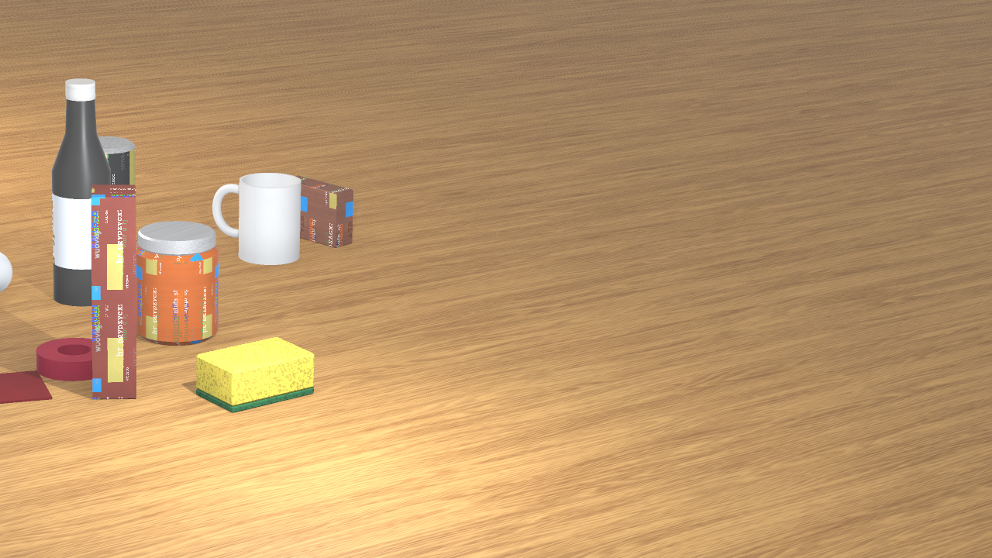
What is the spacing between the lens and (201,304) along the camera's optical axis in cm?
221.0

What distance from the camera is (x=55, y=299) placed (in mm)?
2337

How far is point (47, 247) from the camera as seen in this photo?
2.521 meters

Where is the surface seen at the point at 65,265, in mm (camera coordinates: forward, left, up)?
(2313, 444, 14)

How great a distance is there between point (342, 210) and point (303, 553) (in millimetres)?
860

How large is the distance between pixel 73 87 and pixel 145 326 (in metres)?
0.261

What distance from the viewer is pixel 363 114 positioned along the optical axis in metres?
3.228

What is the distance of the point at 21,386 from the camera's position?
208.2 cm

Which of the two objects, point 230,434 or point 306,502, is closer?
point 306,502

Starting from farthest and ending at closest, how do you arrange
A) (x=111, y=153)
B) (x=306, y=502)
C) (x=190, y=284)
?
1. (x=111, y=153)
2. (x=190, y=284)
3. (x=306, y=502)

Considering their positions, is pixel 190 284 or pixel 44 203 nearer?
pixel 190 284

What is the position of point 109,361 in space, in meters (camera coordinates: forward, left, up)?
(2.054, 0.354, -0.076)

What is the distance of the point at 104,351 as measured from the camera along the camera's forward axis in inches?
80.73

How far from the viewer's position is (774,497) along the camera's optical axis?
6.263 feet

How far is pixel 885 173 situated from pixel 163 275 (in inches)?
47.33

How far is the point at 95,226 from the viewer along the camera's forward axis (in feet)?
6.610

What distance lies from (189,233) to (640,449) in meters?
0.519
